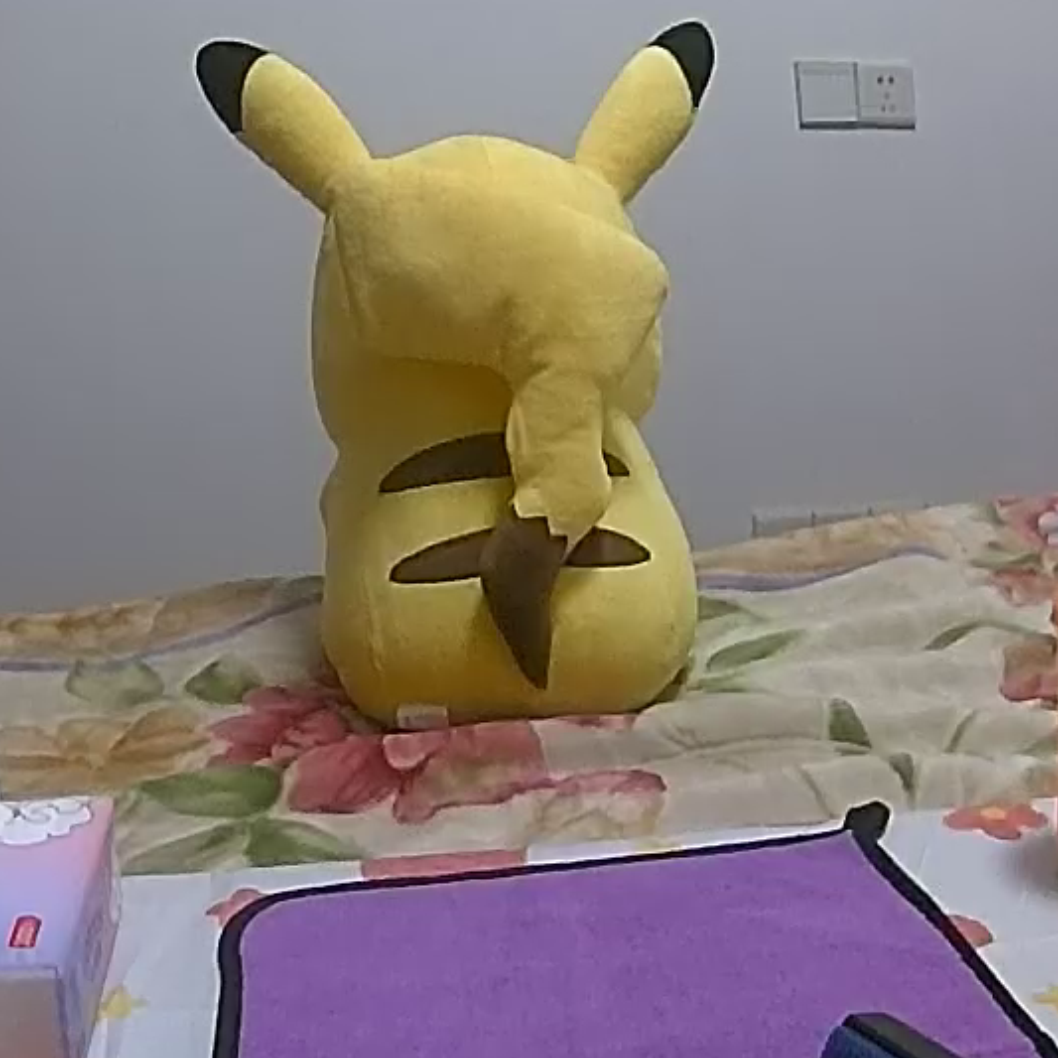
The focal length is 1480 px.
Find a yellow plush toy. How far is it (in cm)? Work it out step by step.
Location: (509, 552)
Endpoints: (457, 138), (480, 717)
Size in pixels = sqrt((480 - 457)^2 + (717 - 138)^2) = 579 px
True size ≈ 34.7 cm
Distance = focal length * true size / size in pixels = 1480 * 34.7 / 579 = 88.7 cm
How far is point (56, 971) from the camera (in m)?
0.485
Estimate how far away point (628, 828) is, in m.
0.732
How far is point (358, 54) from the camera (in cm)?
169.5
